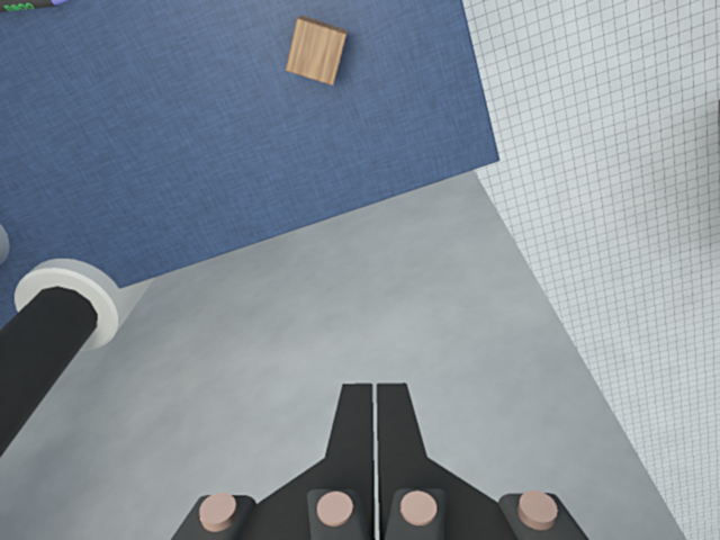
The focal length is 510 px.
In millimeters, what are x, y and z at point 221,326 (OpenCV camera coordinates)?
(-169, 69, 623)

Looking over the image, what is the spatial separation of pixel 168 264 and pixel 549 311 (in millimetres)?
336

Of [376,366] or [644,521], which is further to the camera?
[376,366]

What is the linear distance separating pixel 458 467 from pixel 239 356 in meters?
0.292

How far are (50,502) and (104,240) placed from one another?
0.241 metres

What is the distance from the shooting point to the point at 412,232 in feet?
2.148

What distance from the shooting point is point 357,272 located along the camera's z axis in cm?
61.6

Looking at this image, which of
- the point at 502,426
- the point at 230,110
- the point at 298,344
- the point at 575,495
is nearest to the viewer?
the point at 575,495

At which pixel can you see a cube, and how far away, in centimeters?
(315, 50), 33.5 centimeters

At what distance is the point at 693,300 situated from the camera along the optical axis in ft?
4.827

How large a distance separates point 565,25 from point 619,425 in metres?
1.056

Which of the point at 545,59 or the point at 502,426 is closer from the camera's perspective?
the point at 502,426

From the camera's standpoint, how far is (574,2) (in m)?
1.097

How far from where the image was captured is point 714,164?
1.272 meters

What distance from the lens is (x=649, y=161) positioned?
1.269 metres

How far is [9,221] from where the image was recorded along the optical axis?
434 millimetres

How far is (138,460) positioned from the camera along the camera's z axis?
0.463 meters

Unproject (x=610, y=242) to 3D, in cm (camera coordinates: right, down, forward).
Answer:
(67.6, -7.4, 138.0)
